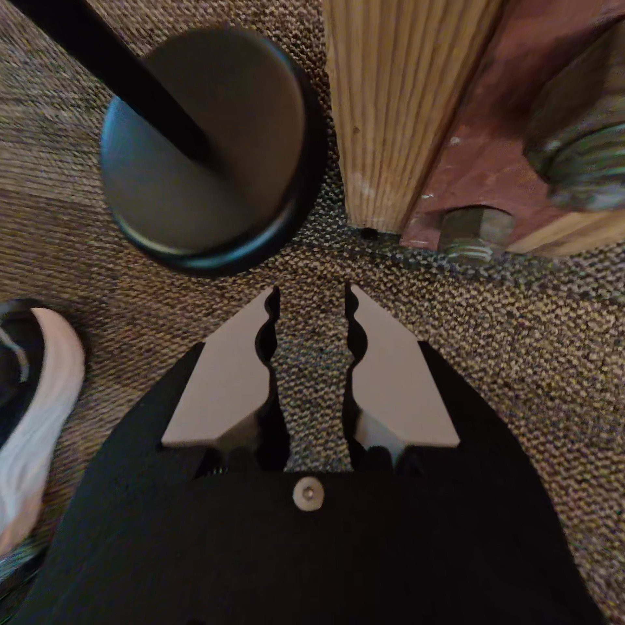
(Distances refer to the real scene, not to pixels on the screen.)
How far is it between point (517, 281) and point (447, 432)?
0.224 m

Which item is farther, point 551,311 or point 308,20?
point 308,20

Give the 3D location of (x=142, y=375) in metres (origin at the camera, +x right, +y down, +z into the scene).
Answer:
(-0.191, 0.071, 0.294)

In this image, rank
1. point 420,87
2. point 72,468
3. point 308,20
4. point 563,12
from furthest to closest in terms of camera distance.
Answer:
1. point 72,468
2. point 308,20
3. point 420,87
4. point 563,12

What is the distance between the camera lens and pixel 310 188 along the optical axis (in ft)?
0.821

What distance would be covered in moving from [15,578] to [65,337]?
0.254 metres

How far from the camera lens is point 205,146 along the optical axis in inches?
9.82

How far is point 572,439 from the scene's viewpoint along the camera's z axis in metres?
0.217

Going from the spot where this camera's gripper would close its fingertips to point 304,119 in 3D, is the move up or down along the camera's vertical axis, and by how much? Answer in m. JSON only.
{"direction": "up", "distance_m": 0.160}

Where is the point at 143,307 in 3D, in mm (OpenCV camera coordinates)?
(-190, -6, 294)

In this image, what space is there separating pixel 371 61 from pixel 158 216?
241mm

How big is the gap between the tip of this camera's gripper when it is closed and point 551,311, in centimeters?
21.3

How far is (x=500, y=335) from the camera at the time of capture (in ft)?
0.750

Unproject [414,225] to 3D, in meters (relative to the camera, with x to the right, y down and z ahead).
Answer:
(0.077, -0.066, 0.197)

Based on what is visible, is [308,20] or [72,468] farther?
[72,468]

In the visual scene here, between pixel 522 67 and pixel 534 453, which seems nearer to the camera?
pixel 522 67

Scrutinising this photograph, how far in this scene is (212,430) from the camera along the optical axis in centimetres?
6.4

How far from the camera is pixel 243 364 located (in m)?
0.083

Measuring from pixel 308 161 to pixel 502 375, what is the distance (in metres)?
0.258

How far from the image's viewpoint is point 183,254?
25.5 centimetres

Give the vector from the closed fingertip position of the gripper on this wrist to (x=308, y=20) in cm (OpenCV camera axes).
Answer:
(-0.4, -27.9, 11.1)

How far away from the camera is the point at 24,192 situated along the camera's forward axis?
32.5 cm

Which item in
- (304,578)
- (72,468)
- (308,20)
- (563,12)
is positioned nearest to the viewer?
(304,578)

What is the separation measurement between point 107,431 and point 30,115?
0.400 metres

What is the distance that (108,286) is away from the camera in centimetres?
30.3

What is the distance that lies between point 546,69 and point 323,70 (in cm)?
25.7

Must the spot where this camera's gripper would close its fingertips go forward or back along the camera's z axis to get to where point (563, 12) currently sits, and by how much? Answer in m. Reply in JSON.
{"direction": "back", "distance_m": 0.091}
